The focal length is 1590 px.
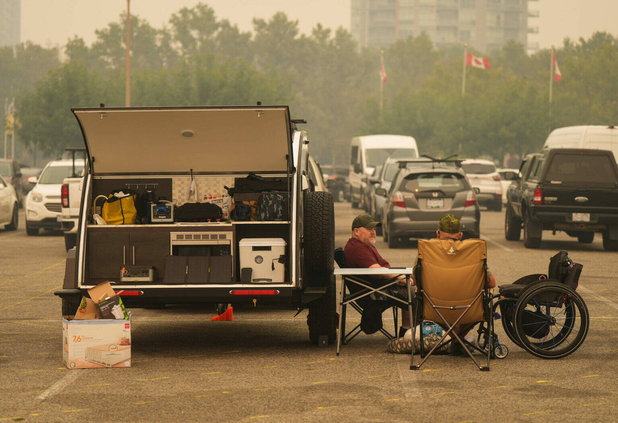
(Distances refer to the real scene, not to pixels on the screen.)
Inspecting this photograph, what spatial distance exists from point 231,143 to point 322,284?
165 cm

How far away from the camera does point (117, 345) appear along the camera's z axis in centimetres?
1290

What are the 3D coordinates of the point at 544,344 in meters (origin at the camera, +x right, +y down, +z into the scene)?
(2.04, 1.15, 13.76)

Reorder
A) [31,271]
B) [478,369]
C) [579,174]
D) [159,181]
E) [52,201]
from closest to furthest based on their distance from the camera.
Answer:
[478,369]
[159,181]
[31,271]
[579,174]
[52,201]

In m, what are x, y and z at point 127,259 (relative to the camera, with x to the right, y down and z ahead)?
(-1.67, 0.44, 14.73)

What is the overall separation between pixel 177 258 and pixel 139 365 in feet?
4.94

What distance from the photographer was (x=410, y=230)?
31337 millimetres

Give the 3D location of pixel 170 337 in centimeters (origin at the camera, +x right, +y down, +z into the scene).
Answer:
(-135, 123, 1559)

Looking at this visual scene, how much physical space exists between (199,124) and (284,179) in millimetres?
1216

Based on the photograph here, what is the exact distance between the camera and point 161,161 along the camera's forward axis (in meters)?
15.4

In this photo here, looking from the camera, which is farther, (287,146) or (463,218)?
(463,218)

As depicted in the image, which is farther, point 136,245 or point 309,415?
point 136,245

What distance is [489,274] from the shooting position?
1308 cm

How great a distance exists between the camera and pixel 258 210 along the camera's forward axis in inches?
581

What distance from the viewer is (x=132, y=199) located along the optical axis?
15.0 m

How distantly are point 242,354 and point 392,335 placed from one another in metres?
2.07

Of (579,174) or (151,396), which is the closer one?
(151,396)

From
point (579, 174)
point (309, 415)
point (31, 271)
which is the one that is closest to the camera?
point (309, 415)

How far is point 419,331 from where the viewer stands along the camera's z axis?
13508 millimetres

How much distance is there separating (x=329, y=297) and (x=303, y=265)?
1.32 feet

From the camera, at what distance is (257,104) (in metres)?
14.1

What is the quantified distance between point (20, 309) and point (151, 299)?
515cm

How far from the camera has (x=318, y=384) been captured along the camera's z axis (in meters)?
11.8
